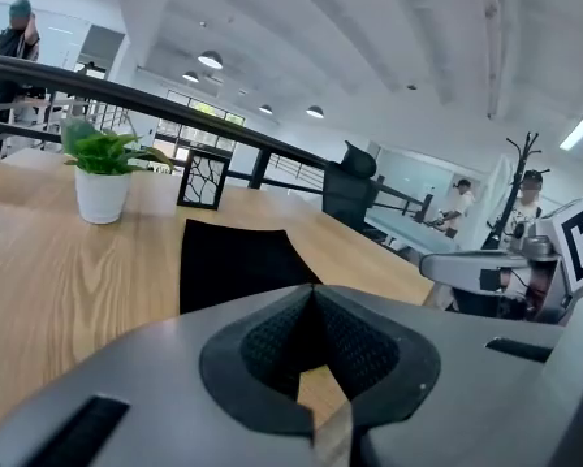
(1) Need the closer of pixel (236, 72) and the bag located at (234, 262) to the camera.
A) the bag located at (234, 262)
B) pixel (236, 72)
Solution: A
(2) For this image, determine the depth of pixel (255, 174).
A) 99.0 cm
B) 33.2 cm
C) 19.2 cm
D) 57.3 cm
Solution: A
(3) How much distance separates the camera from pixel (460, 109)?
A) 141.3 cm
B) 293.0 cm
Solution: B
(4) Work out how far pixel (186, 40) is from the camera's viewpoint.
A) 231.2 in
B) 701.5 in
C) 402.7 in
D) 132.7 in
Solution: D
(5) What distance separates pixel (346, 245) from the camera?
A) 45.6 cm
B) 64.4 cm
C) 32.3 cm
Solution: B
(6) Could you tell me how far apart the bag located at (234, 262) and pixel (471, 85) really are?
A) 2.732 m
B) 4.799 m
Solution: B
